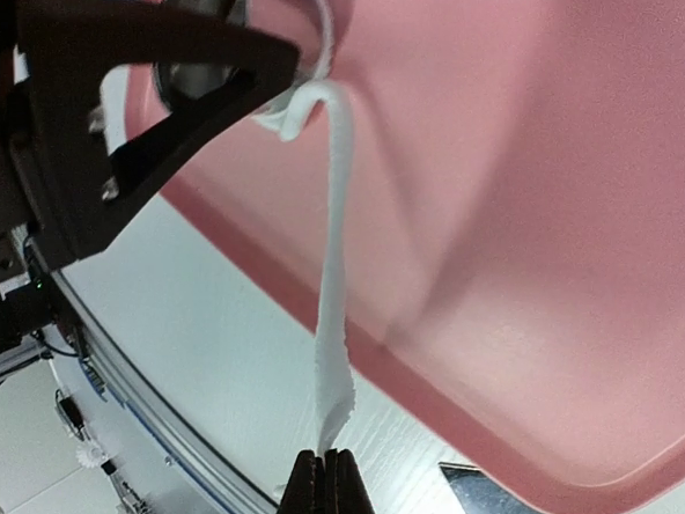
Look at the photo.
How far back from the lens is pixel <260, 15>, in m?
0.138
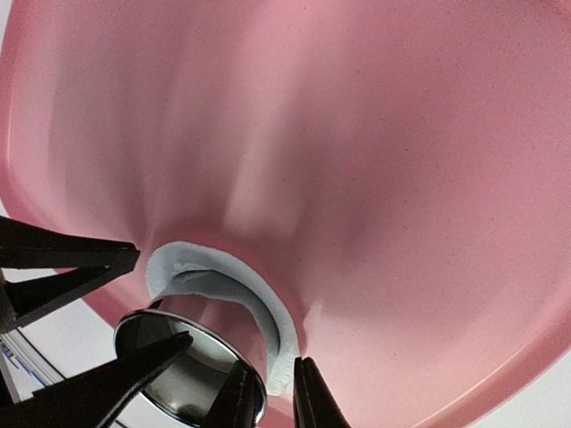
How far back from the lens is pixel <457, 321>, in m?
0.094
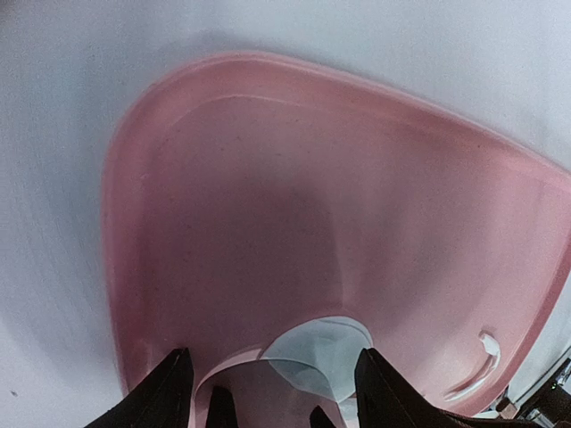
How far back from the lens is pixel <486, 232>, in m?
0.123
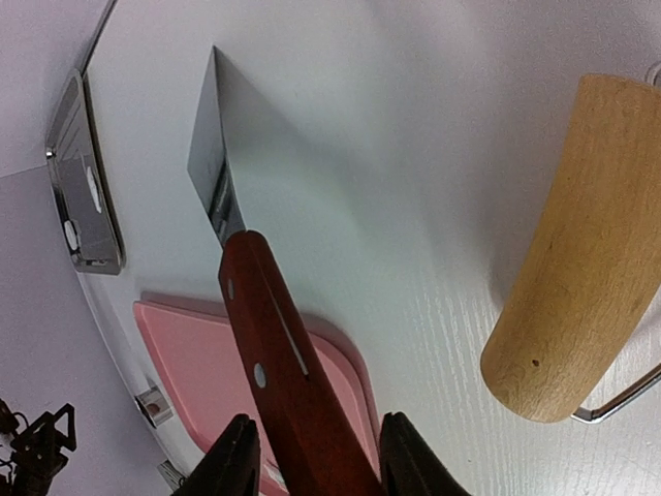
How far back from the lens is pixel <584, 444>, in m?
0.111
